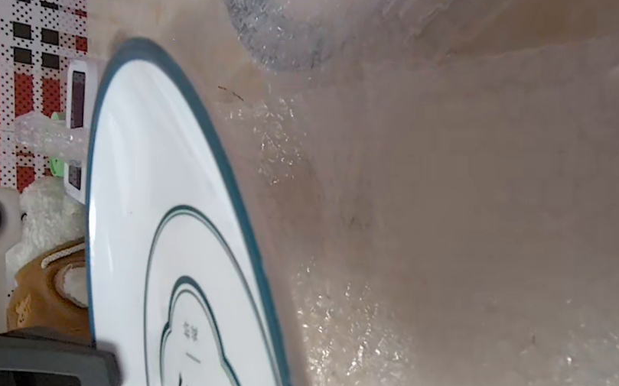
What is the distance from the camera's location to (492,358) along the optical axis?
0.635ft

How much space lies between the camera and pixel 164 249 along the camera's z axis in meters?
0.160

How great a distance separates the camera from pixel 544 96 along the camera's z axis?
187 mm

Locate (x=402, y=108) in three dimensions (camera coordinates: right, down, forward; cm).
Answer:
(4.2, -3.4, 23.9)

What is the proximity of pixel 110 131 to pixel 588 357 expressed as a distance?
0.566 ft

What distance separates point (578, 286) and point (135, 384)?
166mm

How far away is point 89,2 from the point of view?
2.277 ft

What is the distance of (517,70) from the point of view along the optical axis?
7.74 inches

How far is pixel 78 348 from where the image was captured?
209mm

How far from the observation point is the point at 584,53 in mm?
178

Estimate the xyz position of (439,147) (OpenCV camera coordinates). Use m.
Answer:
(0.055, -0.017, 0.221)

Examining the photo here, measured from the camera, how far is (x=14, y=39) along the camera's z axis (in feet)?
2.356

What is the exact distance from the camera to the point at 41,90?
0.731 meters

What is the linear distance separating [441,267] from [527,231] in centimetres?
4.1

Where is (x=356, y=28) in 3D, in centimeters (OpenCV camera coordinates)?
(2.3, -7.3, 26.6)

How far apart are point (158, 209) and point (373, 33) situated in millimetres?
145

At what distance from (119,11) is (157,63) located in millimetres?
516

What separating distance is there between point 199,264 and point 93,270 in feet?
0.292
